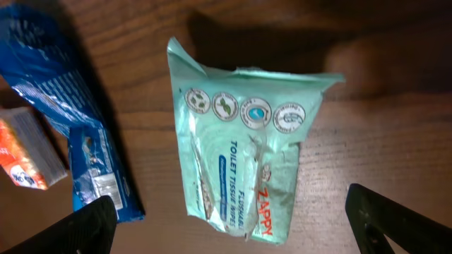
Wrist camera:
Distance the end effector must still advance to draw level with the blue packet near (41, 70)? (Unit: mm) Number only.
69

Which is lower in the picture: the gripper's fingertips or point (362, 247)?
point (362, 247)

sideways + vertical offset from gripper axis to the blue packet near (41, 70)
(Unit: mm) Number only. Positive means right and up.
[-113, 44]

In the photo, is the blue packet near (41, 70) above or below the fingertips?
above

